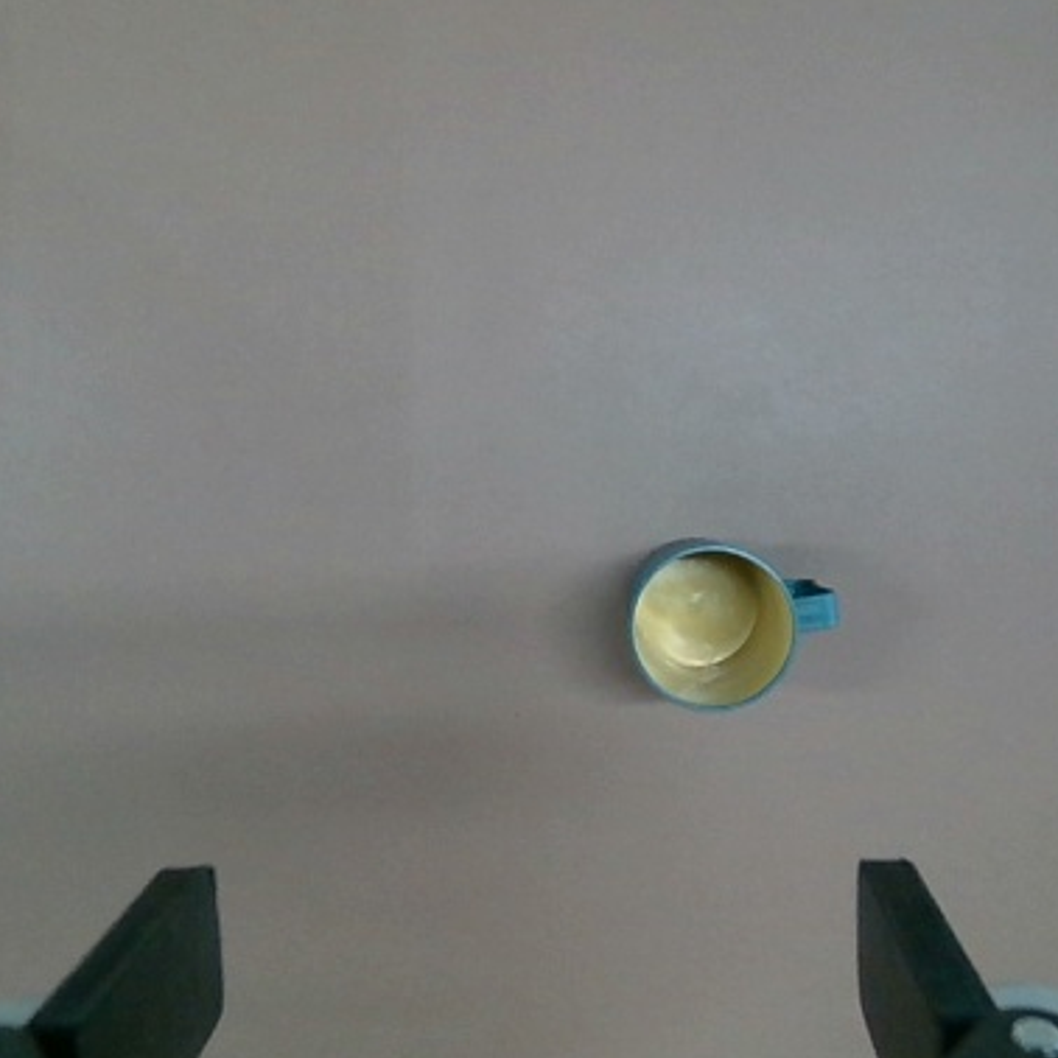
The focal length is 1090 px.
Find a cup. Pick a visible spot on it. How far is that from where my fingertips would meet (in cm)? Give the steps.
Where the fingertips would meet: pixel (540, 880), depth ~ 16.4 cm
Cup: pixel (720, 619), depth ~ 62.1 cm
Ahead = object depth - fingertip depth = 62.1 - 16.4 = 45.7 cm
Right of the fingertips ~ 7.3 cm
Down from the fingertips ~ 1.7 cm
Total distance = sqrt(ahead**2 + right**2 + down**2) = sqrt(45.7**2 + 7.3**2 + 1.7**2) = 46.3 cm
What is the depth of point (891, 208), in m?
0.619
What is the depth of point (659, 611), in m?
0.621
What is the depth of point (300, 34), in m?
0.613
